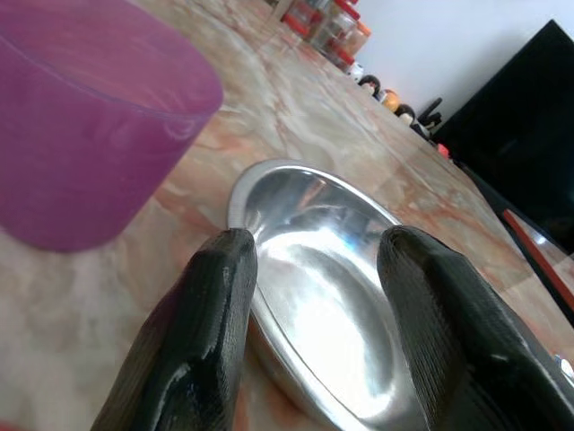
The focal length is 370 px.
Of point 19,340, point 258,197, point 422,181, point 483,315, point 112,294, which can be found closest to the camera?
point 483,315

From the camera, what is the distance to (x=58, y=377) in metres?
0.116

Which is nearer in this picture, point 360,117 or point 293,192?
point 293,192

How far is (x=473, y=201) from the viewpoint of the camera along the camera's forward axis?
758 mm

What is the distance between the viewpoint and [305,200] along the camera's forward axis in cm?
23.4

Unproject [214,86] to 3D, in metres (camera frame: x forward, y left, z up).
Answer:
(0.145, 0.030, 0.052)

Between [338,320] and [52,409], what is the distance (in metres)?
0.143

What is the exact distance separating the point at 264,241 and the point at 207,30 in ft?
1.209

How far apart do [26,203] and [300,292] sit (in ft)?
0.450

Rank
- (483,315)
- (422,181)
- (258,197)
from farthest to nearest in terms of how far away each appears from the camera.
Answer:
(422,181)
(258,197)
(483,315)

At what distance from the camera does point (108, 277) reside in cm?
14.9

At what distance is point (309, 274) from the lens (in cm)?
22.1

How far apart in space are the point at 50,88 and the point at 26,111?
0.014m

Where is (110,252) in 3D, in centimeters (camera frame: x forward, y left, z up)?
(15.7, 7.8, -1.5)

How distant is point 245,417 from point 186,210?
109 millimetres

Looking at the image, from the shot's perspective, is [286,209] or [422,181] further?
[422,181]

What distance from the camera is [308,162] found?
348 millimetres

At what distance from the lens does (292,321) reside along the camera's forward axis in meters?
0.191

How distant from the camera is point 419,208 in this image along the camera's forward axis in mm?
466

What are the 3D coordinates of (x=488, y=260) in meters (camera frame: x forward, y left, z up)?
(0.490, -0.268, -0.059)

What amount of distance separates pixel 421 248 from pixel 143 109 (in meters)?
0.084

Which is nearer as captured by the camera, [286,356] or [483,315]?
[483,315]

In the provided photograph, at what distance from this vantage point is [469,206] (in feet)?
2.274
